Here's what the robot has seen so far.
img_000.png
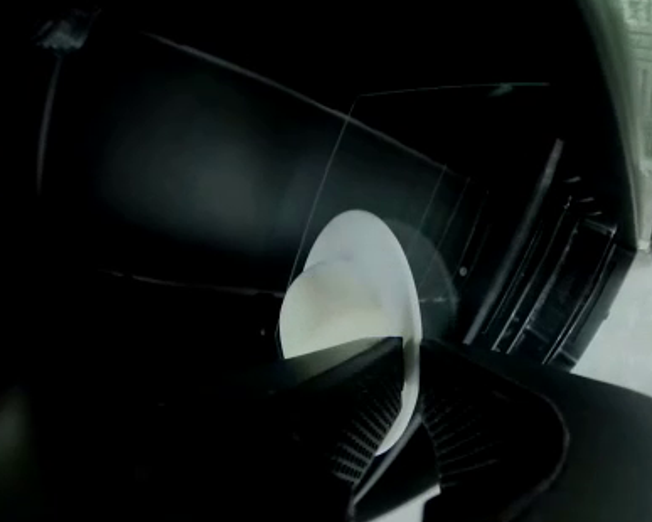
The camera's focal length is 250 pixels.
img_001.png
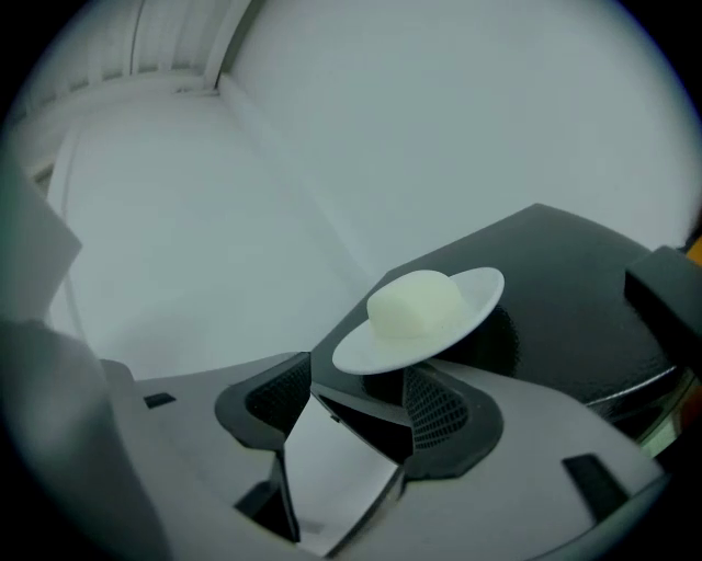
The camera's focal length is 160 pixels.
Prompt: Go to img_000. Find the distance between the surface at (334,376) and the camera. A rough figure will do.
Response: ~7 cm.

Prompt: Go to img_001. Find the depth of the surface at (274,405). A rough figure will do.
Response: ~6 cm.

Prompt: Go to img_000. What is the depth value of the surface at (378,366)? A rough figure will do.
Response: ~9 cm.

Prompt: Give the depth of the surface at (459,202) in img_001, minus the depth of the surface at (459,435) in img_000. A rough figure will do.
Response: 29 cm.

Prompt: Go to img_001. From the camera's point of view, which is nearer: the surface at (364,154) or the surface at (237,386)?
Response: The surface at (237,386).

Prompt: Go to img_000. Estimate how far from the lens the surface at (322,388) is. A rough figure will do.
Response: ~7 cm.

